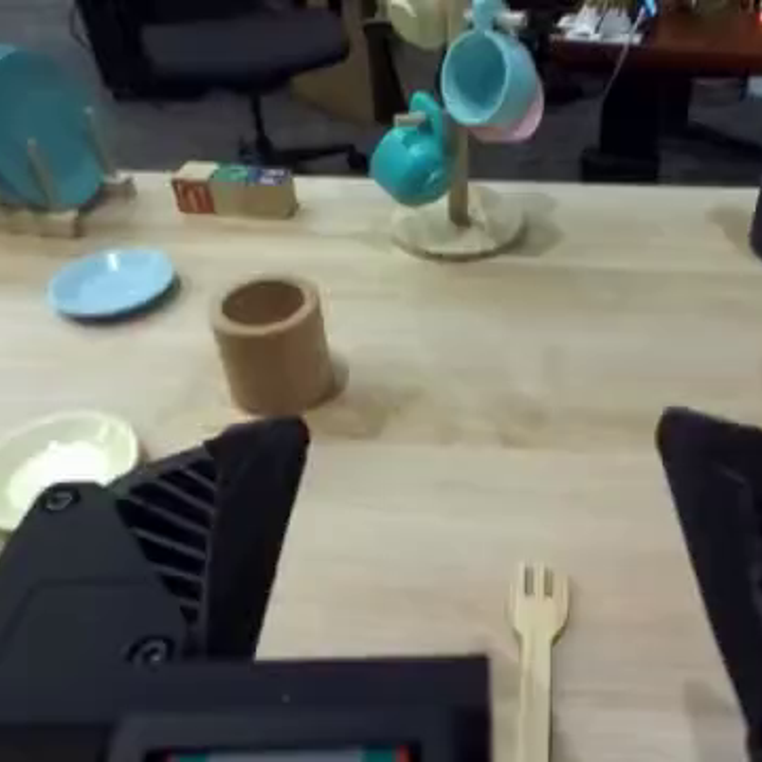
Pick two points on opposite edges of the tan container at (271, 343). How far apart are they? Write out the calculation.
Physical span ≈ 5.4 cm
Opposite edges: (222, 360), (324, 333)
Span in pixels = sqrt((324 - 222)^2 + (360 - 333)^2) = 106 px
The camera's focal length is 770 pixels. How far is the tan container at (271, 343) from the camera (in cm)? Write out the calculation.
Depth = focal length * physical span / span in pixels = 770 * 5.4 / 106 = 39.2 cm
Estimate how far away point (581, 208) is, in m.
0.609
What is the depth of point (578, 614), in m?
0.326
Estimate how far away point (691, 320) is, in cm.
49.1
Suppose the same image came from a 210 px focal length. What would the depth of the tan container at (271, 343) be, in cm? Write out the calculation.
Depth = focal length * physical span / span in pixels = 210 * 5.4 / 106 = 10.7 cm
